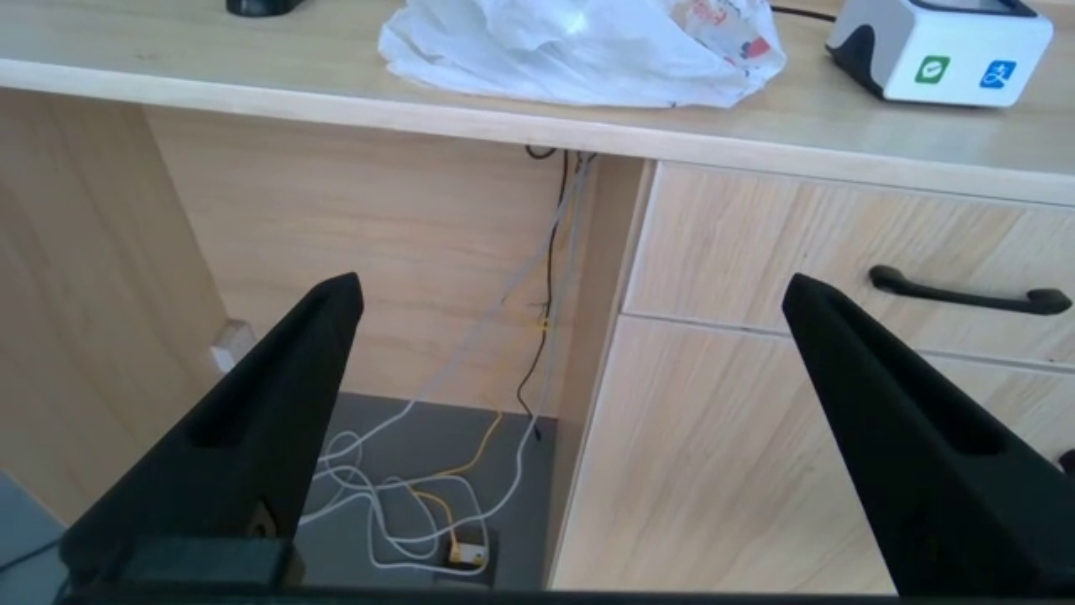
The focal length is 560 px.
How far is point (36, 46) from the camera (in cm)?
33.6
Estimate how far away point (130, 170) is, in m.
0.869
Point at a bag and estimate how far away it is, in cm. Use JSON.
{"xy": [571, 41], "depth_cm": 28.6}
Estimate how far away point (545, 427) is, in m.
1.243
